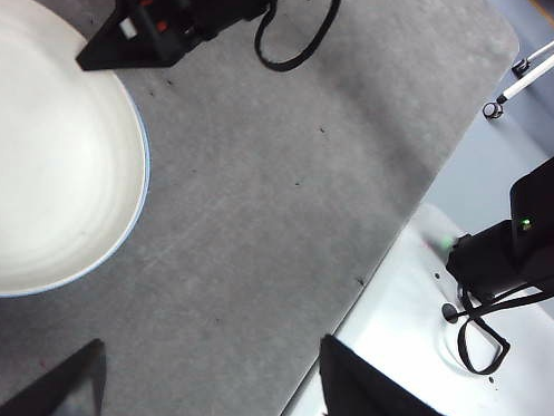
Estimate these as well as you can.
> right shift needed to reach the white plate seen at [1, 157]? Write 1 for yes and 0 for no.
0
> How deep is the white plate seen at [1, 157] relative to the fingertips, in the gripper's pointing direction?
about 20.9 cm
